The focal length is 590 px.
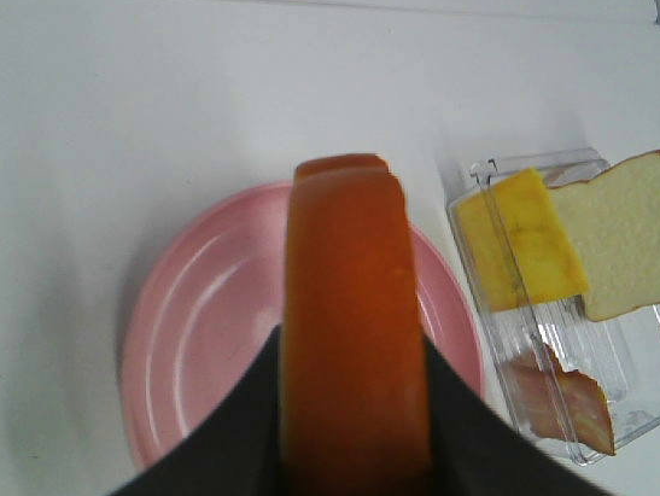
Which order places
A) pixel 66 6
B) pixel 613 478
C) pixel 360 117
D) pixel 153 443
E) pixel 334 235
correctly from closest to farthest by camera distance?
pixel 334 235 → pixel 153 443 → pixel 66 6 → pixel 360 117 → pixel 613 478

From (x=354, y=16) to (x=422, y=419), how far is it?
40.3cm

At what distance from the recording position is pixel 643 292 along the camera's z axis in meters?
0.42

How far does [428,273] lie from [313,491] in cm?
30.8

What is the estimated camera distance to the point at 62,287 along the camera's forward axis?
295 millimetres

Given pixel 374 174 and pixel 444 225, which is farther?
pixel 444 225

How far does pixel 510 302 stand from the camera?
1.262 ft

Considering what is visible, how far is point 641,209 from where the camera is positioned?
41.6 centimetres

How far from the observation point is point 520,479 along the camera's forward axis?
0.07 meters

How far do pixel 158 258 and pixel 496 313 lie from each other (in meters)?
0.22

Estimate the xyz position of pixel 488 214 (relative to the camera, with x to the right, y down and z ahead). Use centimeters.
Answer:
(10.4, -2.2, 38.8)

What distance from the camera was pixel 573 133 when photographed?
0.52 m

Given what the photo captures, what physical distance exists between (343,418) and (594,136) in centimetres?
53.4

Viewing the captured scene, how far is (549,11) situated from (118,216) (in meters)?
0.45

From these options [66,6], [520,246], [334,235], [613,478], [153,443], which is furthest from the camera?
[613,478]

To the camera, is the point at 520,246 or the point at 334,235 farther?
the point at 520,246

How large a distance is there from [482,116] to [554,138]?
8.1cm

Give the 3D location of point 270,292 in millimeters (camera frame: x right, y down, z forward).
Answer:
(-33, 25, 340)

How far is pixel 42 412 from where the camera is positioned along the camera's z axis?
27.9cm

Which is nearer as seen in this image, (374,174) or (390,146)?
(374,174)

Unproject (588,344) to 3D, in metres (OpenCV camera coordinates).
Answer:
(0.197, 0.073, 0.459)

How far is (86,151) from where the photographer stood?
31.8 cm

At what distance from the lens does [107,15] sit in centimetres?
34.4
